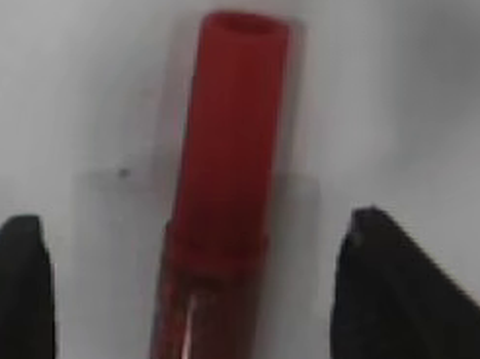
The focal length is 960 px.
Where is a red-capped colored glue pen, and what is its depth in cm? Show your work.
Position in the image: (217, 233)
Opposite edges: (160, 273), (258, 289)
Size in pixels = sqrt((258 - 160)^2 + (289 - 273)^2) = 99 px
True size ≈ 1.3 cm
Depth = focal length * true size / size in pixels = 960 * 1.3 / 99 = 12.6 cm
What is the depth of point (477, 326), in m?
0.089
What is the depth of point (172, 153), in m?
0.136
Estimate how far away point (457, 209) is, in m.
0.136
